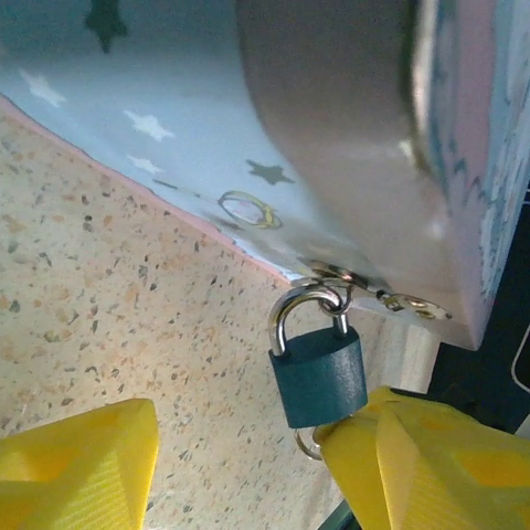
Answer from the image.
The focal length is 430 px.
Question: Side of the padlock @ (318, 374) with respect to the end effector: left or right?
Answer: right

